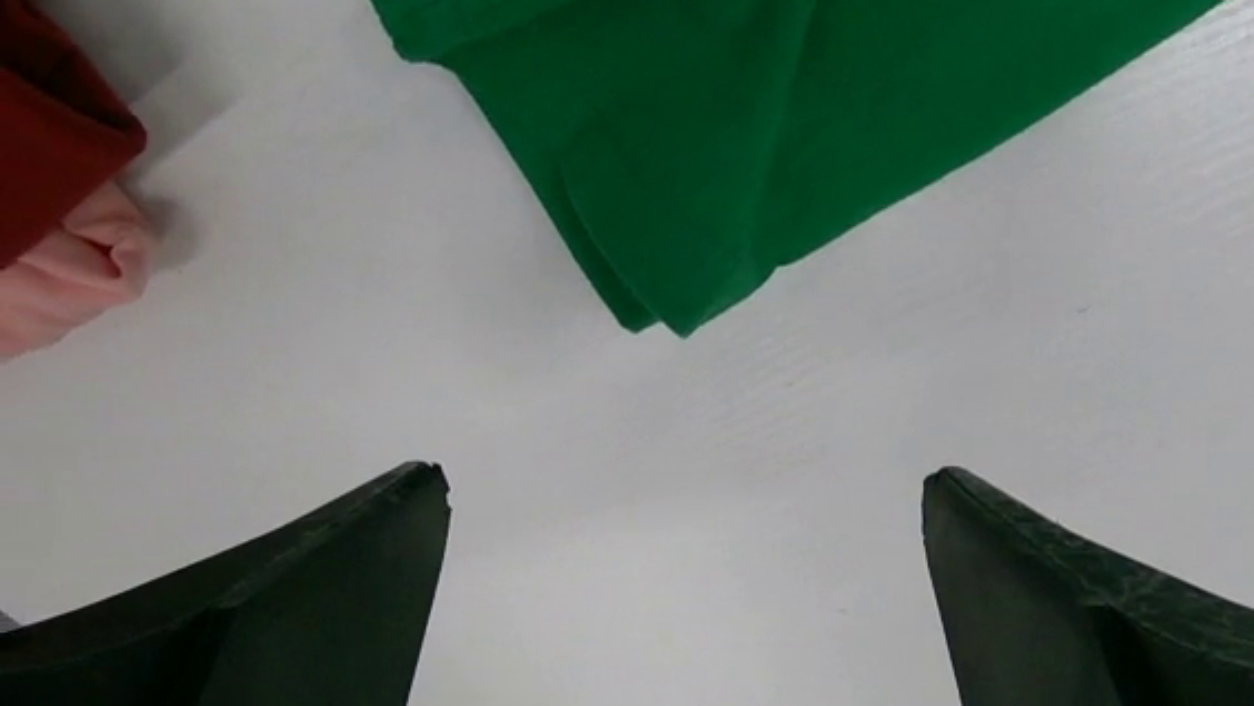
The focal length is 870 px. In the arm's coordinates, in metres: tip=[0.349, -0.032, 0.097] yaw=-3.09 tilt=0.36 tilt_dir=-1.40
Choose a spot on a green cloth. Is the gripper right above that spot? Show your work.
Green cloth: pixel (733, 41)
Spot straight below the gripper: (701, 327)
Gap right in the image ≈ 0.007 m
Gap up in the image ≈ 0.060 m
Image right, in the arm's axes = (cos(yaw), sin(yaw)) = (cos(-3.09), sin(-3.09)) = (-0.999, -0.052)
Image up, in the arm's axes = (-sin(yaw), cos(yaw)) = (0.052, -0.999)
Move = gap right * image right + gap up * image up = 0.007 * (-0.999, -0.052) + 0.060 * (0.052, -0.999) = (-0.004, -0.060) m
Target = tip + move = (0.349, -0.032) + (-0.004, -0.060) = (0.345, -0.092) m
Length of the move = sqrt((-0.004)^2 + (-0.060)^2) = 0.060 m
Lined up (within 0.02 m)? 0.060 >= 0.02, so no
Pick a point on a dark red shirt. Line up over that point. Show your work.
Dark red shirt: pixel (67, 129)
Spot straight below the gripper: (701, 327)
Gap right in the image ≈ -0.119 m
Gap up in the image ≈ 0.048 m
Image right, in the arm's axes = (cos(yaw), sin(yaw)) = (cos(-3.09), sin(-3.09)) = (-0.999, -0.052)
Image up, in the arm's axes = (-sin(yaw), cos(yaw)) = (0.052, -0.999)
Move = gap right * image right + gap up * image up = -0.119 * (-0.999, -0.052) + 0.048 * (0.052, -0.999) = (0.121, -0.042) m
Target = tip + move = (0.349, -0.032) + (0.121, -0.042) = (0.470, -0.074) m
Length of the move = sqrt(0.121^2 + (-0.042)^2) = 0.128 m
Lined up already (within 0.02 m)? 0.128 >= 0.02, so no
